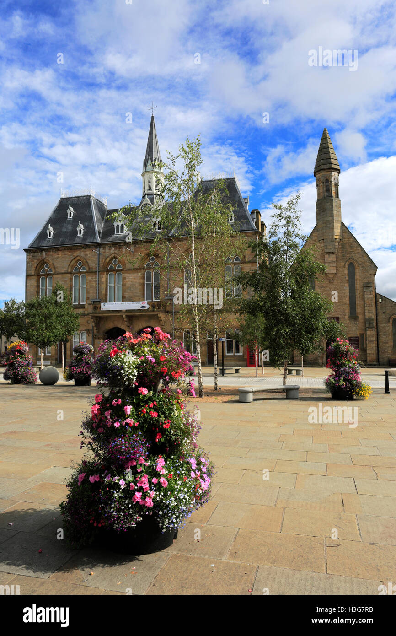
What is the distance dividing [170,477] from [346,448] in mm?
5102

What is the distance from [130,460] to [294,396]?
12.4m

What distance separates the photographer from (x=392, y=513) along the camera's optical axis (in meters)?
4.81

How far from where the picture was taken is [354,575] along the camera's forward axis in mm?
3504

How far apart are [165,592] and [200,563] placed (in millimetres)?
566

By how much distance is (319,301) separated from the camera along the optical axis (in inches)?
683

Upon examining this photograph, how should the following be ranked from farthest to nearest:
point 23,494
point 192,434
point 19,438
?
1. point 19,438
2. point 23,494
3. point 192,434

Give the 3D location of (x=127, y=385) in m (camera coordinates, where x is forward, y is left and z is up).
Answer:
(4.01, 0.69, -0.67)

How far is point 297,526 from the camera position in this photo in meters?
4.48

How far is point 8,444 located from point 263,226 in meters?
40.5

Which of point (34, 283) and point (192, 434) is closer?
point (192, 434)

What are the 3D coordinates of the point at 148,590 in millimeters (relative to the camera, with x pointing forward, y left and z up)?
(3254, 394, -2186)

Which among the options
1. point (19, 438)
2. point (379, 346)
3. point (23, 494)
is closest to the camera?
point (23, 494)

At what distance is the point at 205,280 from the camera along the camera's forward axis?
1800 cm

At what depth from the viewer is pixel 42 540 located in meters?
4.12

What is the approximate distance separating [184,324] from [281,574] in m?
33.6

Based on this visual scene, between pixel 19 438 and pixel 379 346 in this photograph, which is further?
pixel 379 346

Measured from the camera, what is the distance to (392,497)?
17.4 feet

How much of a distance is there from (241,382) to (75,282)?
2720 cm

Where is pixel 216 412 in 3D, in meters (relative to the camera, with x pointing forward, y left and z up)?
(12.38, -0.56, -2.87)

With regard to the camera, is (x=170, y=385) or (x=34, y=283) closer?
(x=170, y=385)

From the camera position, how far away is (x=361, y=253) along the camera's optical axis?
40.0 metres

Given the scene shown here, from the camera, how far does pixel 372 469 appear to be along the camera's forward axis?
645cm
